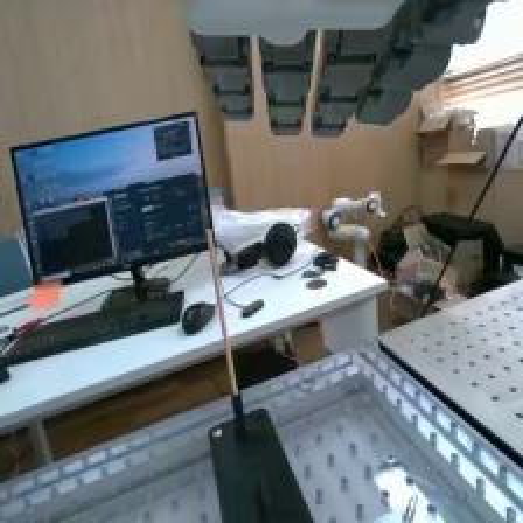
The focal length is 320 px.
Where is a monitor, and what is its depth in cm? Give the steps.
Pixel: (115, 199)
Endpoints: (23, 227), (207, 193)
Size in the image = sqrt((207 - 23)^2 + (227 - 193)^2) = 187 px
Real size ≈ 54.9 cm
Depth = focal length * real size / size in the image = 320 * 54.9 / 187 = 93.9 cm
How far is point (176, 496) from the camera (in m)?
0.308
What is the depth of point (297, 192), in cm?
282.6
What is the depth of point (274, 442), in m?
0.331
